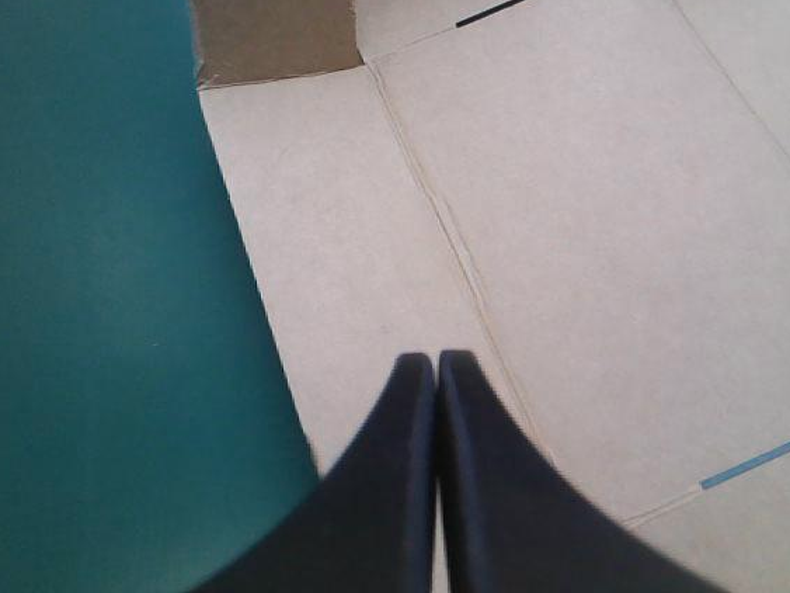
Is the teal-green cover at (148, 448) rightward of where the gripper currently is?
no
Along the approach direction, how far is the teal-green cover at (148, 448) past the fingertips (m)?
0.183 meters
